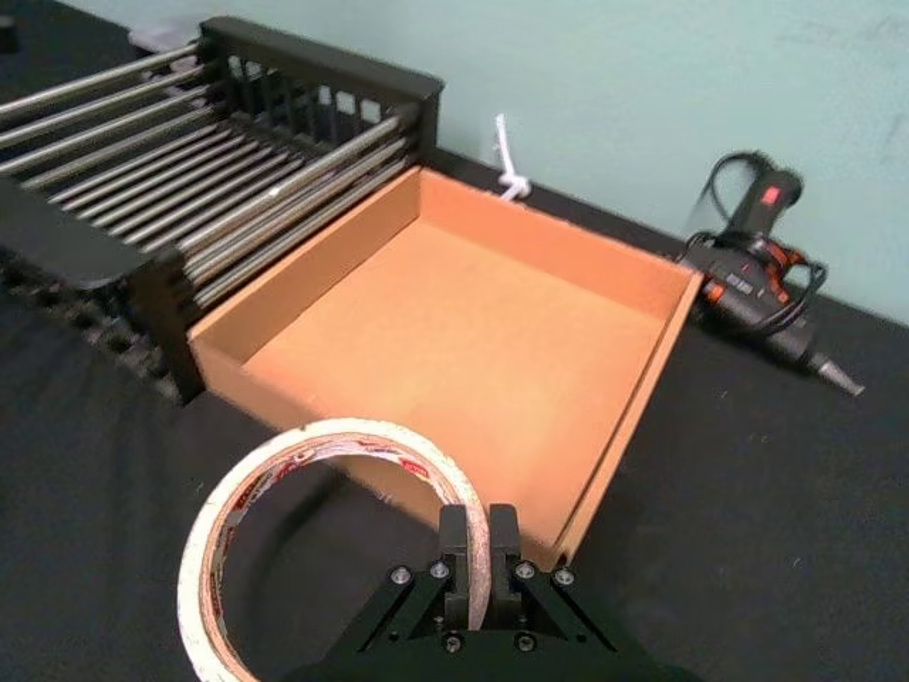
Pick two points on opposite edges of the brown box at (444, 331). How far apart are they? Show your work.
Physical size ≈ 20.0 cm
Edge pixels: (289, 254), (634, 426)
Size in pixels = √((634 - 289)² + (426 - 254)²) = 385 px
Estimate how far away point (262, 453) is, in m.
0.186
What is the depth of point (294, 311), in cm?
32.5
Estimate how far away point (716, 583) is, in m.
0.236
